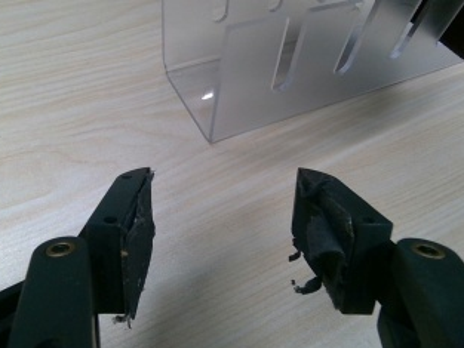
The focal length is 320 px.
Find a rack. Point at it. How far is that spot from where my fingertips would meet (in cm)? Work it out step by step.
Where the fingertips would meet: pixel (224, 199), depth: about 11.4 cm
Rack: pixel (298, 59), depth: about 15.0 cm
Ahead = object depth - fingertip depth = 15.0 - 11.4 = 3.6 cm
Right of the fingertips: about 3.8 cm
Down from the fingertips: about -6.3 cm
Straight-line distance = sqrt(ahead^2 + right^2 + down^2) = sqrt(3.6^2 + 3.8^2 + (-6.3)^2) = 8.2 cm
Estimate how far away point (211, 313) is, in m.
0.13
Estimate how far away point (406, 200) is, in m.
0.16
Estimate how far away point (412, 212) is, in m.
0.16
